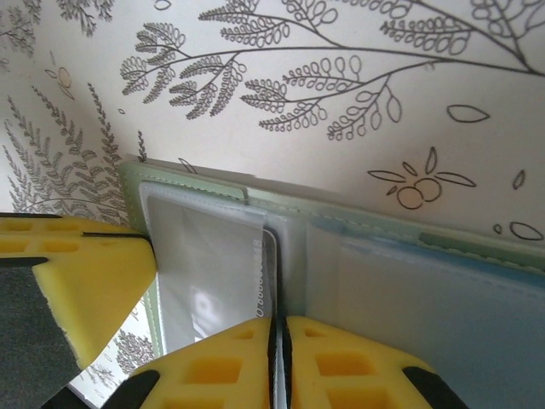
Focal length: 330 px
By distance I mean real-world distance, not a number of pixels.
The direct distance between the point at (198, 261) and the point at (365, 262) works out to 59 mm.
The depth of the point at (20, 301) minus the depth of the point at (407, 98) comes out to 21 mm.
The estimated distance from the point at (512, 339) to the point at (372, 202) is 37 mm.
Along the camera's viewing axis, the point at (512, 339) is 62 mm out.
The camera is separated from the point at (293, 219) by 84 mm.
Depth comparison of the point at (365, 262) and the point at (198, 261): the farther is the point at (198, 261).
The point at (20, 301) and the point at (407, 98) sit about 102 mm from each other.
